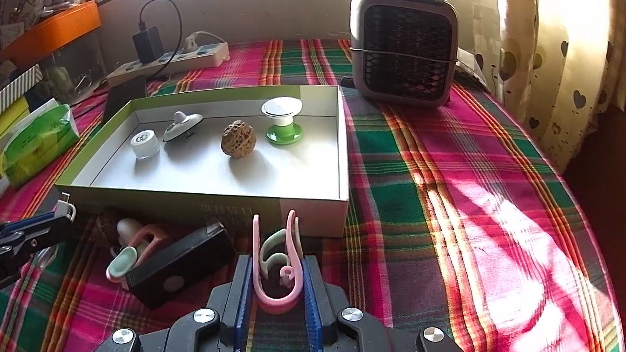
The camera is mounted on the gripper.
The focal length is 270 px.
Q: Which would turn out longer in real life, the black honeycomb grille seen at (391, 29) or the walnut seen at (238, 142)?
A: the black honeycomb grille
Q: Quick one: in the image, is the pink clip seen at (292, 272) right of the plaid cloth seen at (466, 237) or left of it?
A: left
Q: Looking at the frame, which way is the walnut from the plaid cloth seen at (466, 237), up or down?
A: up
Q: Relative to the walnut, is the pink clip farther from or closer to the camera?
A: closer
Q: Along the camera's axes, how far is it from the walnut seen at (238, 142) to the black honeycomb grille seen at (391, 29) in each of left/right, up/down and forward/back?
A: right: 0.145 meters, up: 0.122 meters, back: 0.002 meters
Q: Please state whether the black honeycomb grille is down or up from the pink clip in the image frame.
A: up
